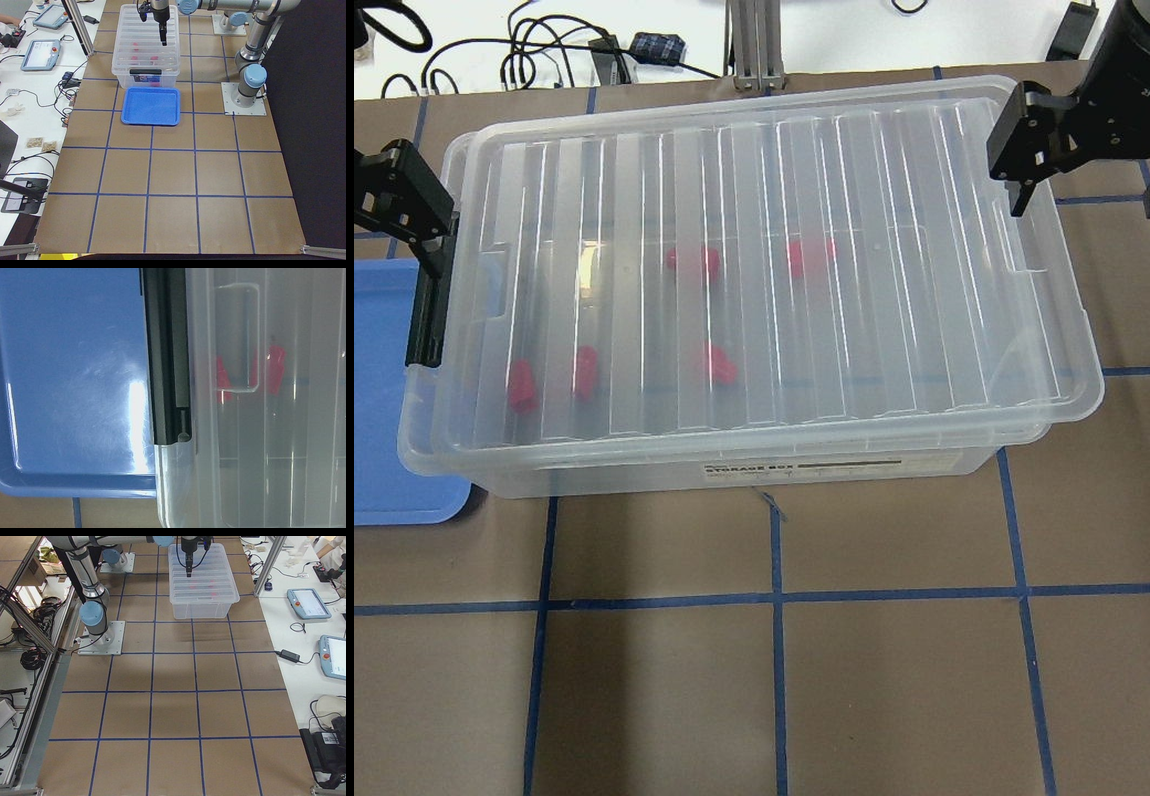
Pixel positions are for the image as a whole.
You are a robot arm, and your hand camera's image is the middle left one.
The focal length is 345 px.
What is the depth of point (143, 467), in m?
0.477
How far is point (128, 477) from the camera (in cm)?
47.6
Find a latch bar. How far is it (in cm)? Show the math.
Position in the image: (166, 354)
Edges: (148, 356), (188, 353)
Span in pixels = sqrt((188 - 148)^2 + (356 - 353)^2) = 40 px
Real span: about 3.2 cm
Depth = focal length * real span / span in pixels = 345 * 3.2 / 40 = 27.6 cm
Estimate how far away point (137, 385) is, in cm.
45.2
